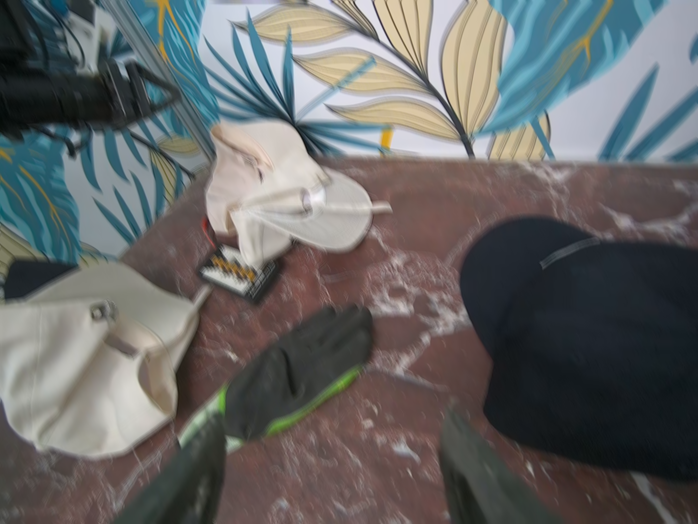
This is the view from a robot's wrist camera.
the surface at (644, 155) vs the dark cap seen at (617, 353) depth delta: 0.229 m
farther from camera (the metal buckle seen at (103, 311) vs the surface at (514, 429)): the metal buckle seen at (103, 311)
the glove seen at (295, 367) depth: 0.335 m
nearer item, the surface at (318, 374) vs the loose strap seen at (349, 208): the surface at (318, 374)
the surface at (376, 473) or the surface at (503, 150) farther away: the surface at (503, 150)
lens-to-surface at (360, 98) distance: 0.519 m
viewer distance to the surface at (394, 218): 0.449 m
